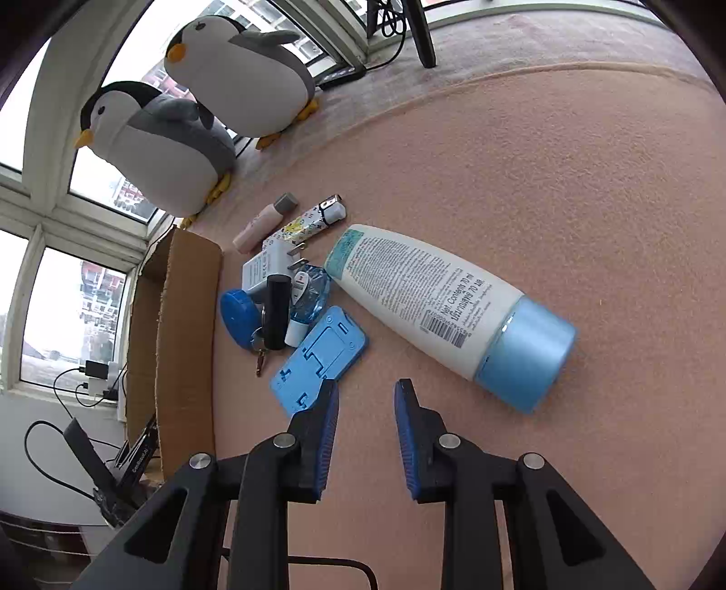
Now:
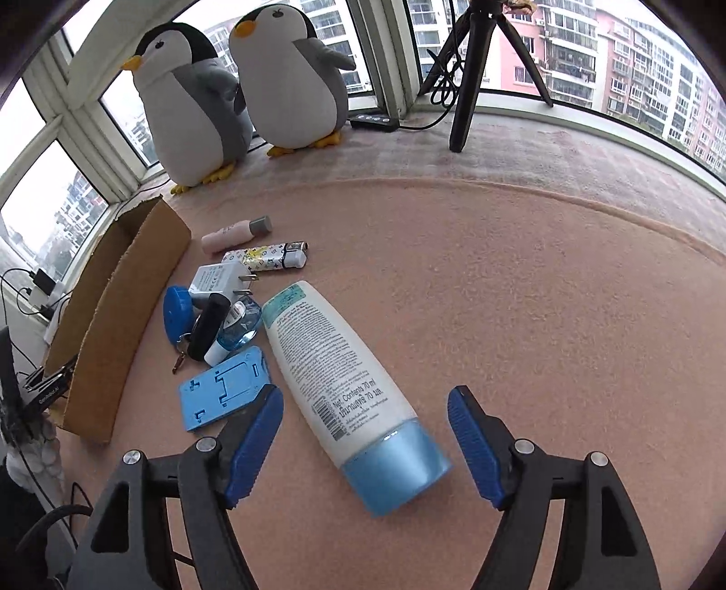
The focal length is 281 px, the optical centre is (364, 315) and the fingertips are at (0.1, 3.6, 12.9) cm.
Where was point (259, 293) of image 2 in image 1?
[314, 258]
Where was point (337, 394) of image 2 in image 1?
[442, 301]
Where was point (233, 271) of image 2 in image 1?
[279, 251]
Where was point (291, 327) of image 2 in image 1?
[364, 265]
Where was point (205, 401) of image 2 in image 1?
[303, 384]
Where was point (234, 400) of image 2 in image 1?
[333, 368]
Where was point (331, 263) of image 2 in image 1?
[371, 201]
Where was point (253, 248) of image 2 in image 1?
[289, 223]
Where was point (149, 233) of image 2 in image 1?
[179, 260]
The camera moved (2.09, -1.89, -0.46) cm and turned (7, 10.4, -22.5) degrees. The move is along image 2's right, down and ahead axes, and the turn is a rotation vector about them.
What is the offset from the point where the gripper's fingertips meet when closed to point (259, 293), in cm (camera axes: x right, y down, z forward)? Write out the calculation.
Same point in image 1: (314, 258)
Lens distortion: small
With the camera's turn undone = (314, 258) rotated by (-7, -10.4, 22.5) degrees = (282, 266)
Parallax in y = 266 - 293 = -27 px
Pixels from centre = 266 - 315 = -49 px
Depth = (focal length * move down - pixels from centre * move ahead) / parallax = (281 * (-1.89) - (-49) * (-0.46)) / (-27) = (-531.09 - 22.54) / (-27) = -553.63 / (-27) = 20.5 cm
Right of the camera ~ -8.1 cm
Down from the camera ~ -1.6 cm
Offset = (right, down, depth) - fingertips = (-8.1, -1.6, 20.5) - (0.1, 3.6, 12.9) = (-8.2, -5.2, 7.6) cm
Would the fingertips close on that exact spot? no
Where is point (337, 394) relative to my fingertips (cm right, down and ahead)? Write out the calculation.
Same point in image 1: (442, 301)
Lens distortion: small
With the camera's turn undone = (442, 301) rotated by (-7, -10.4, 22.5) degrees = (384, 355)
Parallax in x = 384 - 337 = 47 px
Pixels from centre = 384 - 364 = 20 px
Depth = (focal length * move right - pixels from centre * move ahead) / parallax = (281 * 2.09 - 20 * (-0.46)) / 47 = (587.29 - (-9.2)) / 47 = 596.49 / 47 = 12.7 cm
Right of the camera ~ -1.3 cm
Down from the camera ~ 3.7 cm
Offset = (right, down, depth) - fingertips = (-1.3, 3.7, 12.7) - (0.1, 3.6, 12.9) = (-1.4, 0.1, -0.2) cm
Would the fingertips close on that exact spot? yes
